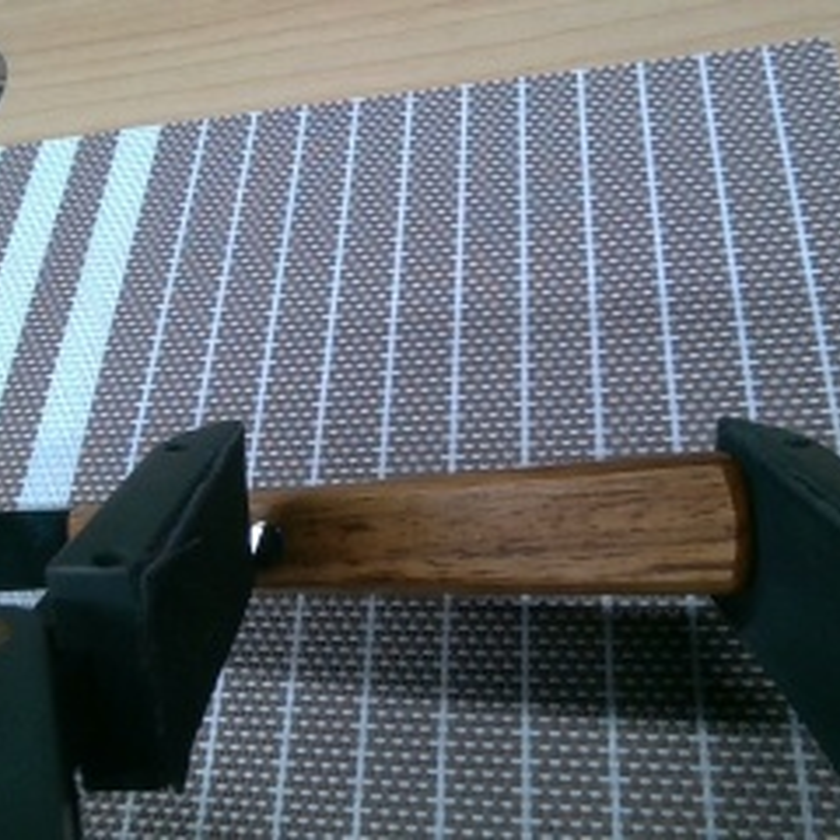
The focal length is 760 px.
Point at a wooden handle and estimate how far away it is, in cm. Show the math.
Pixel: (617, 526)
Endpoints: (278, 525), (743, 525)
Span in the image = 743 - 278 = 465 px
True span ≈ 5.5 cm
Distance from the camera = focal length * true span / span in the image = 760 * 5.5 / 465 = 9.0 cm
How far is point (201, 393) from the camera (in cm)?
15.3
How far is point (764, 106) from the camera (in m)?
0.155
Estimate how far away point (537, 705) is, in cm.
11.7
